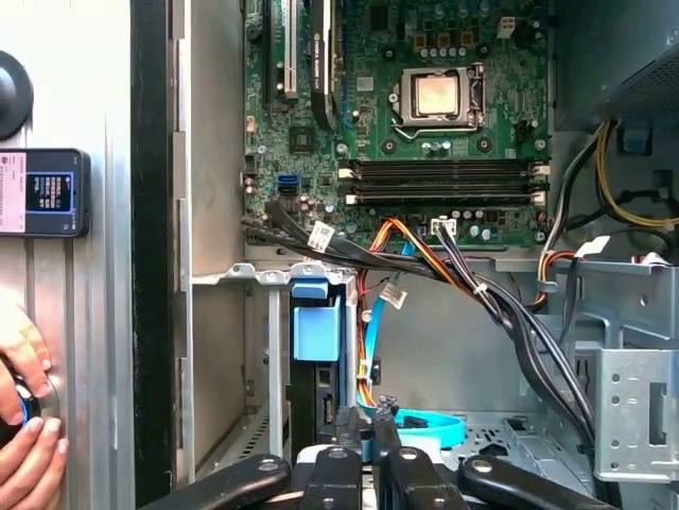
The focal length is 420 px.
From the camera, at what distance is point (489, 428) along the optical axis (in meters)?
0.34

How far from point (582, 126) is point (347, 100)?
185 mm

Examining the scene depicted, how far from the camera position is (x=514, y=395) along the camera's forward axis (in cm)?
35.4

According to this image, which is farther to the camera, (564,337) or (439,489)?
(564,337)

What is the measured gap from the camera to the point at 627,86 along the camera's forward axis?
0.812 ft

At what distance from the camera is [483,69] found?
1.075ft

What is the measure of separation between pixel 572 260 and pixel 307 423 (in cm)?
19.7

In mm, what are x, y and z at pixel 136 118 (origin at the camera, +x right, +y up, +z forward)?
(-94, 66, 193)

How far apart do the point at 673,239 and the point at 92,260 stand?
18.55 inches

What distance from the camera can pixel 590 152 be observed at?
0.32 meters

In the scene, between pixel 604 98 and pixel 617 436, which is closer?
pixel 617 436

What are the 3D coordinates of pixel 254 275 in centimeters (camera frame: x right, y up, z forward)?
(-4.2, -0.8, 20.6)

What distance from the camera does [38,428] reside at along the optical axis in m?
0.37

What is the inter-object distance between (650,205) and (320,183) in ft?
0.87

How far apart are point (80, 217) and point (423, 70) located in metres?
0.32

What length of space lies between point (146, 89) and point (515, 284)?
0.964 feet

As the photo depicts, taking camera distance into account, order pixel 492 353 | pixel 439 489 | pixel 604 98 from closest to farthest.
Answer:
pixel 439 489, pixel 604 98, pixel 492 353

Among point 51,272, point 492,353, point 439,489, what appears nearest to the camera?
point 439,489

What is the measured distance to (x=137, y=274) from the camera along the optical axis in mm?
194

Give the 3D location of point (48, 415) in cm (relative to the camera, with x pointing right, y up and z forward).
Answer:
(-26.8, -14.3, 38.1)

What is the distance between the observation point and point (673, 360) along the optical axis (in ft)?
0.61

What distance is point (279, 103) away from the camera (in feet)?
1.14
